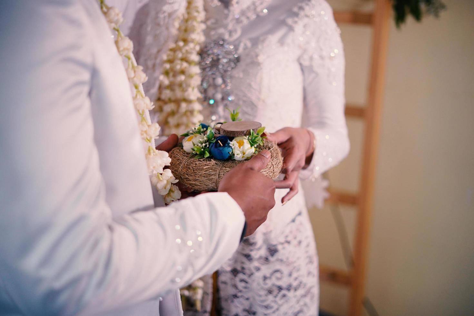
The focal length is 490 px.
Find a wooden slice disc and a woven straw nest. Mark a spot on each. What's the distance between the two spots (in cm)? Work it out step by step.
Wooden slice disc: at (239, 128), depth ≈ 85.4 cm
Woven straw nest: at (215, 168), depth ≈ 80.9 cm
Difference in the image plane ≈ 8.0 cm
Depth difference = 85.4 - 80.9 = 4.5 cm
Straight-line distance = √(difference in the image plane² + depth difference²) = √(8.0² + 4.5²) = 9.2 cm
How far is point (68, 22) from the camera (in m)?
0.606
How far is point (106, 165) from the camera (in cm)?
68.6
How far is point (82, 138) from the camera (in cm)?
60.2
